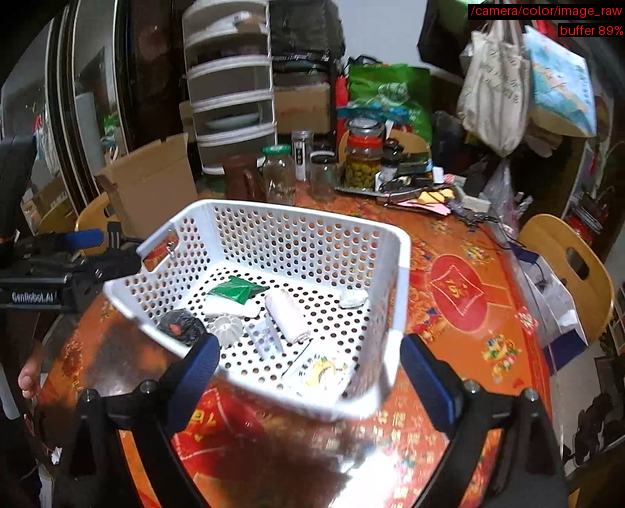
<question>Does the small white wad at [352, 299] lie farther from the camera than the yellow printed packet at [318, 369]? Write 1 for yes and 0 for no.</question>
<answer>1</answer>
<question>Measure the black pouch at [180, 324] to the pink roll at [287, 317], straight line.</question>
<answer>about 137 mm</answer>
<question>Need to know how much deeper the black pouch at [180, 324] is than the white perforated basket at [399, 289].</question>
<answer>about 73 mm</answer>
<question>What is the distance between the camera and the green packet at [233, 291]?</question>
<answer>about 309 mm</answer>
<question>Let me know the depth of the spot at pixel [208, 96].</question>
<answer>about 453 mm</answer>
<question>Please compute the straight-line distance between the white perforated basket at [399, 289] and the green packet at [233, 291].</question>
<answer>about 213 mm</answer>
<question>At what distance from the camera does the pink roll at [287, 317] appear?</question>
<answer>about 286 mm</answer>
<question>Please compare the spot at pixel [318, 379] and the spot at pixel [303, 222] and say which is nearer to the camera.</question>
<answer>the spot at pixel [318, 379]</answer>
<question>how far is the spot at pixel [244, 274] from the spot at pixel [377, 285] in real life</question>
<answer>about 206 mm</answer>
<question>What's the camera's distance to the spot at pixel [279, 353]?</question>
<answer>about 273 mm</answer>
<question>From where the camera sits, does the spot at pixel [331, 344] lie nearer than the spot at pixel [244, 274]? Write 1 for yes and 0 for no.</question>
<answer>1</answer>
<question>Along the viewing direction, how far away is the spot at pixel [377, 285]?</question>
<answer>about 307 mm</answer>
